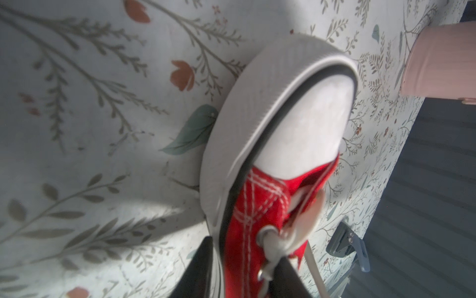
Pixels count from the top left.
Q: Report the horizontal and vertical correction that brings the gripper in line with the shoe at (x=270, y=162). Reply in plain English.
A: To point right at the shoe at (x=270, y=162), I need to shift 13 mm to the right and 54 mm up.
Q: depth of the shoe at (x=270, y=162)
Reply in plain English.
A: Measured from the camera, the shoe at (x=270, y=162) is 66 mm away.
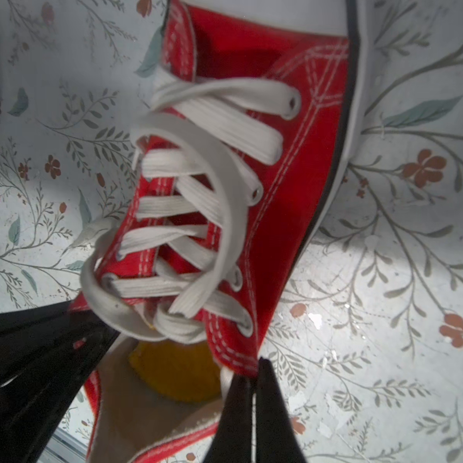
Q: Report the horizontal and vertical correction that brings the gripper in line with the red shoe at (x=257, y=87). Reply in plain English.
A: To point right at the red shoe at (x=257, y=87), I need to shift 1 mm to the left and 88 mm up.
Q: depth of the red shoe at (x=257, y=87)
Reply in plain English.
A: Measured from the camera, the red shoe at (x=257, y=87) is 88 mm away.
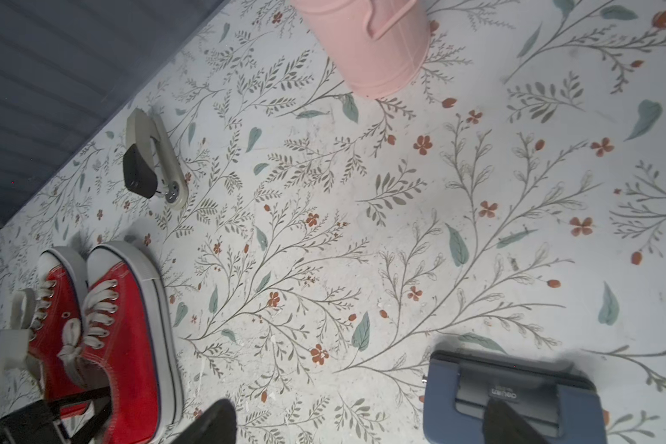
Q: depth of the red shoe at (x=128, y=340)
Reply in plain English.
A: Measured from the camera, the red shoe at (x=128, y=340) is 333 mm away.
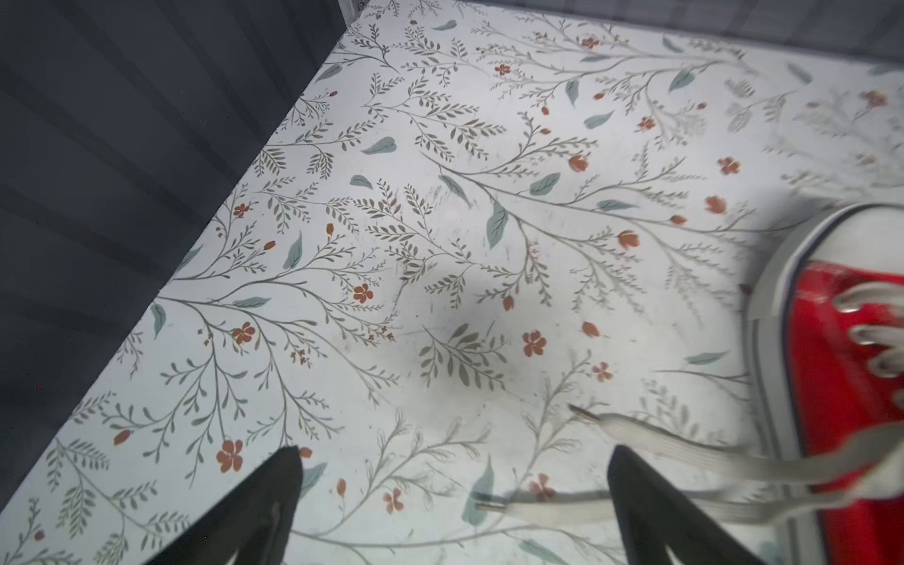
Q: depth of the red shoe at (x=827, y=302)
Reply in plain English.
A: Measured from the camera, the red shoe at (x=827, y=302) is 181 mm away.
